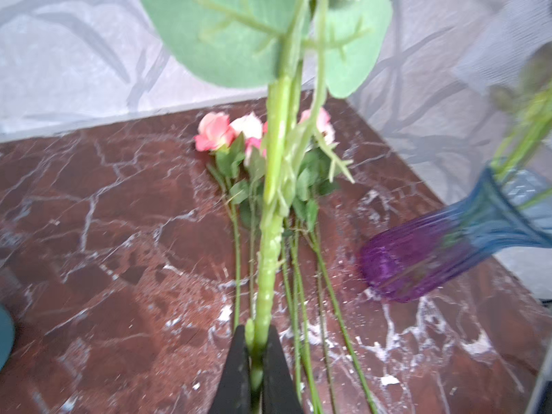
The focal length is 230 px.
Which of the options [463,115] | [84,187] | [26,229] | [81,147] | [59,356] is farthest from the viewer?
[463,115]

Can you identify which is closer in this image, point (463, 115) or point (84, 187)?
point (84, 187)

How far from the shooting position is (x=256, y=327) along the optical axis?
7.9 centimetres

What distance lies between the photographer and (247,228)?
0.38m

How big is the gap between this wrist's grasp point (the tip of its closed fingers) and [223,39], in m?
0.10

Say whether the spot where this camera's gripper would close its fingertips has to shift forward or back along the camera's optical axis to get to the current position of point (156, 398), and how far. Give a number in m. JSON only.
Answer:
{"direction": "forward", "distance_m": 0.149}

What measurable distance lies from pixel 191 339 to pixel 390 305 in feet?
1.03

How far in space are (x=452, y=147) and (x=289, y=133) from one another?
0.70 metres

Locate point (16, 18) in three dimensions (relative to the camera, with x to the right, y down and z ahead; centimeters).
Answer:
(-33.4, -22.7, 27.0)

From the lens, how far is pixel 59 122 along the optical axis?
1.236 feet

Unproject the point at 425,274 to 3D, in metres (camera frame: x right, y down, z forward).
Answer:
(0.202, 0.086, 0.333)

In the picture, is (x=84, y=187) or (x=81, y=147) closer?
(x=84, y=187)

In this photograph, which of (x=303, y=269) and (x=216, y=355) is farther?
(x=303, y=269)

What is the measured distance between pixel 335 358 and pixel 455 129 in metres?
0.57

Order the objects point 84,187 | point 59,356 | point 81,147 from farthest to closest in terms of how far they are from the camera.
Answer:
point 81,147, point 84,187, point 59,356

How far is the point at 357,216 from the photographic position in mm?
477

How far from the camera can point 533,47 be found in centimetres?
45.8

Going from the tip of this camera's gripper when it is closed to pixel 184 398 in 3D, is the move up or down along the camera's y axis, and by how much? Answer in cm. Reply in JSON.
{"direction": "down", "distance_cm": 14.8}

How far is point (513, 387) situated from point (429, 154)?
0.47 meters

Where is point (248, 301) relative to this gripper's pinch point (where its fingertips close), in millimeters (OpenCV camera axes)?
(-31, 74, 231)

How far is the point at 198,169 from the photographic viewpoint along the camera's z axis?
410 mm

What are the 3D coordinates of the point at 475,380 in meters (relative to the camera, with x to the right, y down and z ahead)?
(0.301, 0.248, 0.380)

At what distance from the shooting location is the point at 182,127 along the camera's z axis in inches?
17.58

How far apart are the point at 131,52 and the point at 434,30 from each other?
648 millimetres

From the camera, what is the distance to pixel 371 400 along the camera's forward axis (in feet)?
1.03

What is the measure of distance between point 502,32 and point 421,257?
1.521 ft

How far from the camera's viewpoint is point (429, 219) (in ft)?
1.07
